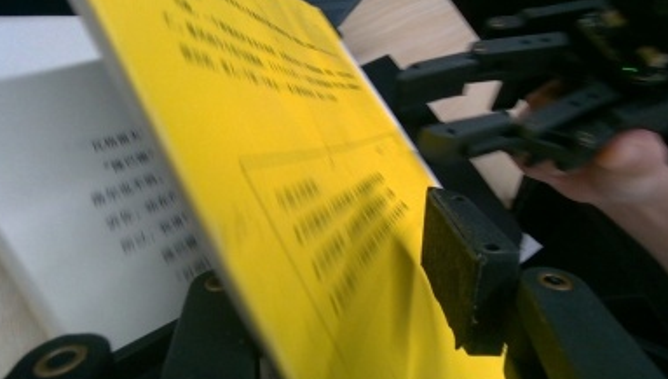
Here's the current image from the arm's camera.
**Tell me how far into the scene the surface at (649, 74) sits, measured from the camera. Don't use digits.**
one hundred seventy-five millimetres

**depth of the surface at (518, 89)
Don't use digits.**
two hundred eighteen millimetres

**If I drew a straight line from the surface at (558, 103) to the surface at (552, 11), how long would it be? Don't use digits.**
sixty-seven millimetres

**How much distance separates the camera from the surface at (217, 234)? Don't use digits.**
sixty-two millimetres

**I'm trying to figure out if the surface at (552, 11) or the surface at (558, 103) is closer to the camera. Which?**
the surface at (558, 103)

**Which one is closer up, the surface at (96, 20) or the surface at (454, 177)?**
the surface at (96, 20)

